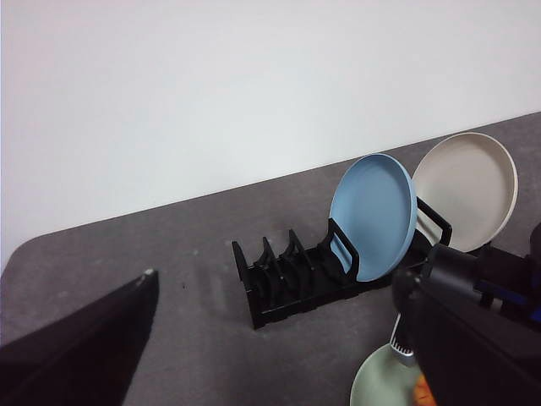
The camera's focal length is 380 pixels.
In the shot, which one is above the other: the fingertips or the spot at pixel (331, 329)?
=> In the shot, the fingertips are above the spot at pixel (331, 329).
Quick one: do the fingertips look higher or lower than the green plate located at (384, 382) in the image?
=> In the image, the fingertips appear higher than the green plate located at (384, 382).
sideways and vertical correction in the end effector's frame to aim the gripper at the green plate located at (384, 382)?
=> To line the gripper up with the green plate located at (384, 382) in its own frame, it should move 132 millimeters to the right and 302 millimeters down.
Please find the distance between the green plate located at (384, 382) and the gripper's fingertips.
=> The separation between the fingertips and the green plate located at (384, 382) measures 416 millimeters.
